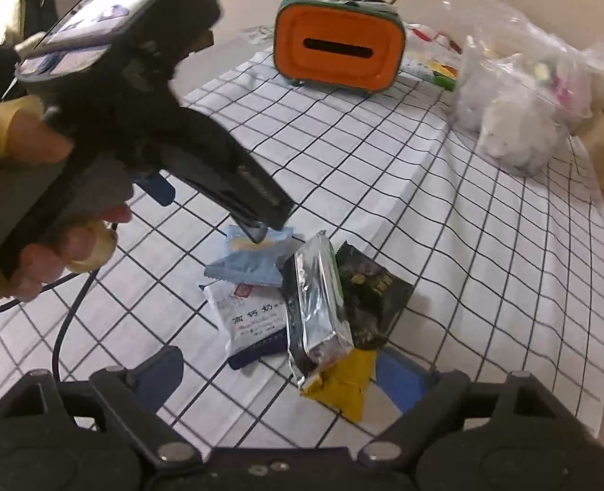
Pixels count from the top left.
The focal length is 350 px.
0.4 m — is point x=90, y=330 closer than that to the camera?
yes
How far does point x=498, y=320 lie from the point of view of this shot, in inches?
12.0 in
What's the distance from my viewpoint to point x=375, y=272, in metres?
0.287 m
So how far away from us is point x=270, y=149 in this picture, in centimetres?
41.2 cm
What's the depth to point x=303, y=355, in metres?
0.228 m
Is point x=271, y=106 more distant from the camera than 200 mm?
yes
